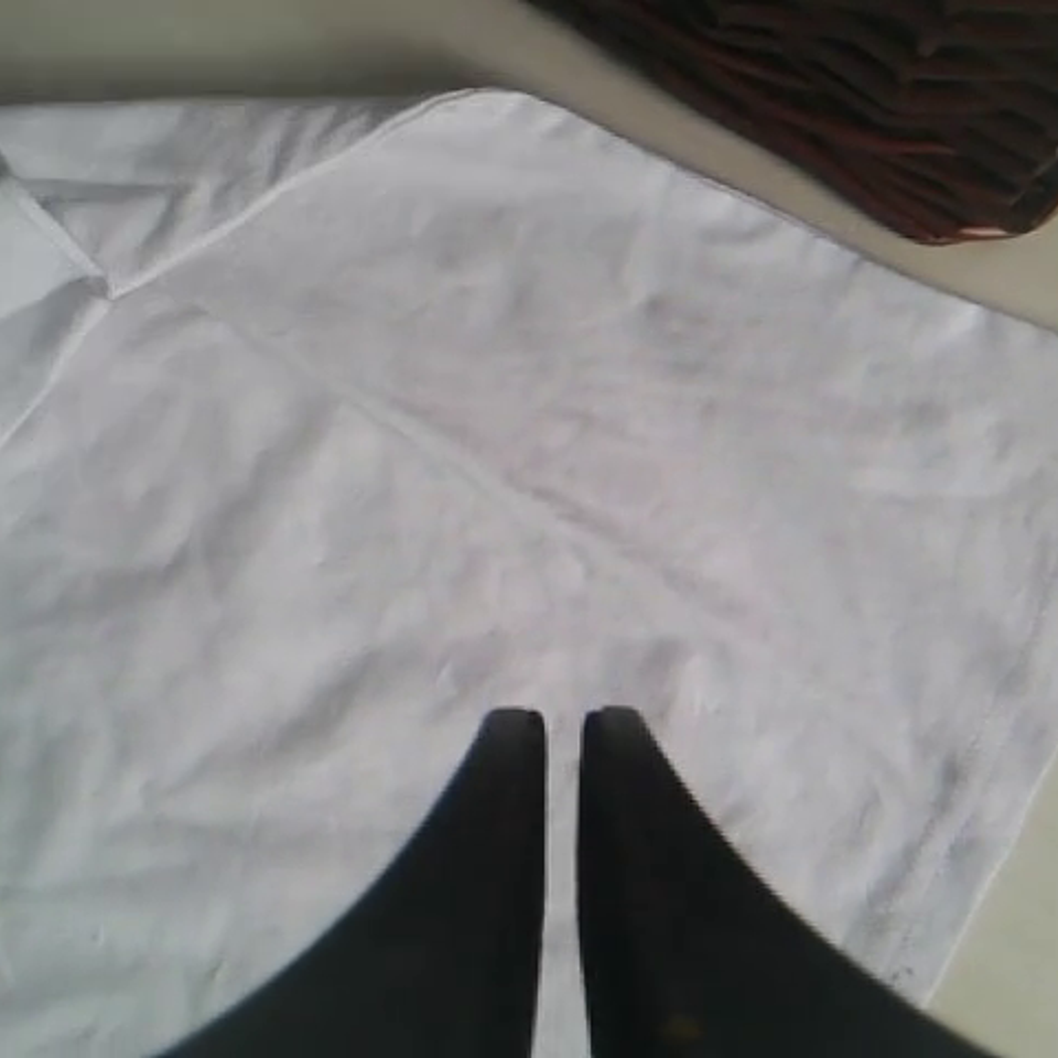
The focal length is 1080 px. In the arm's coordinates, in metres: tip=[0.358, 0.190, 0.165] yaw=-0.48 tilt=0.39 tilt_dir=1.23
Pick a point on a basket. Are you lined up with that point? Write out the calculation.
Basket: pixel (918, 87)
Going straight down, the gripper lands at: (588, 625)
Gap right in the image ≈ 0.071 m
Gap up in the image ≈ 0.127 m
Image right, in the arm's axes = (cos(yaw), sin(yaw)) = (cos(-0.48), sin(-0.48)) = (0.887, -0.462)
Image up, in the arm's axes = (-sin(yaw), cos(yaw)) = (0.462, 0.887)
Move = gap right * image right + gap up * image up = 0.071 * (0.887, -0.462) + 0.127 * (0.462, 0.887) = (0.122, 0.080) m
New position = tip + move = (0.358, 0.190) + (0.122, 0.080) = (0.480, 0.270) m
Distance to move = sqrt(0.122^2 + 0.080^2) = 0.146 m
Lined up (within 0.02 m)? 0.146 >= 0.02, so no
